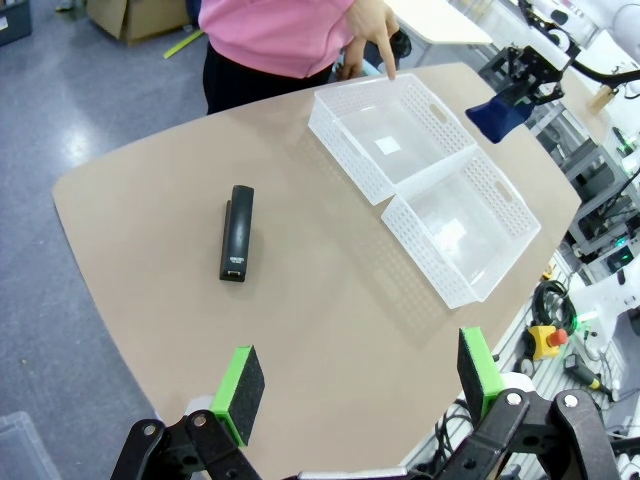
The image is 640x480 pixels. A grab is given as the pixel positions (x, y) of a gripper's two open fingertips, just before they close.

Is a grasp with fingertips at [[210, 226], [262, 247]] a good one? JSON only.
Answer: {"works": true}

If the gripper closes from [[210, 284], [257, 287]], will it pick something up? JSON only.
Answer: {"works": false, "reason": "slips"}

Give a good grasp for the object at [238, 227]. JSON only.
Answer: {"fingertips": [[215, 233], [255, 237]]}

